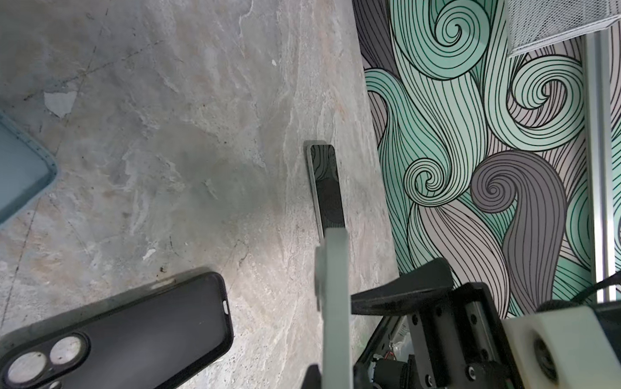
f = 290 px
In this picture, how far from the camera is the spot at pixel (49, 258) in cm? Digits only. 20.0
In this picture, how far from the camera is the spot at pixel (73, 360) in cm? Digits only. 20.0
In this picture, how far from the camera is the spot at pixel (488, 279) in cm? Digits only. 66.2
